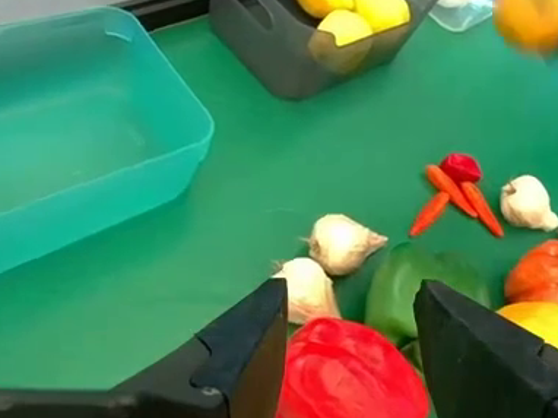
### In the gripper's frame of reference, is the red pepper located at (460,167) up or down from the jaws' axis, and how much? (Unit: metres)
You'd move 0.04 metres down.

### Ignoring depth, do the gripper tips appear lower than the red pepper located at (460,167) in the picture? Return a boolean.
True.

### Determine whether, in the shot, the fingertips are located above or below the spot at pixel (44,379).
In the shot, the fingertips are above the spot at pixel (44,379).

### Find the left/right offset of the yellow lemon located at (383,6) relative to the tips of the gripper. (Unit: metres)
That's 0.07 metres right.

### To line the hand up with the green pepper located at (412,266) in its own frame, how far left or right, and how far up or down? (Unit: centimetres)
Shift 6 centimetres right and 7 centimetres down.

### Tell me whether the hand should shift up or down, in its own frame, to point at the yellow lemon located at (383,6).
Move up.

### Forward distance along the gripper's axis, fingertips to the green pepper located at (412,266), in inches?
Around 7 inches to go.

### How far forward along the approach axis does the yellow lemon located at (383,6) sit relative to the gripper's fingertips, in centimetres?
40 centimetres from the fingertips.

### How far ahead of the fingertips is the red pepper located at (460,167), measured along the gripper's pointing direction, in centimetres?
31 centimetres or so.

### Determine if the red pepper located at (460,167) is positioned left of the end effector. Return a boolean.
False

